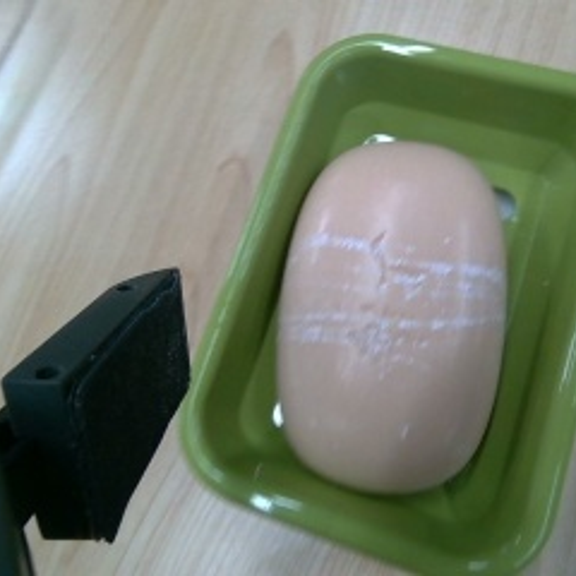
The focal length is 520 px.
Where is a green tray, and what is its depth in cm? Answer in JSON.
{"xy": [546, 130], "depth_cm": 15.0}
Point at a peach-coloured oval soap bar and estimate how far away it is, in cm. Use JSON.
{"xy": [380, 416], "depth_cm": 12.3}
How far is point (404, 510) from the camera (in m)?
0.131
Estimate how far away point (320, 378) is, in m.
0.128
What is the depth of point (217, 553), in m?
0.158
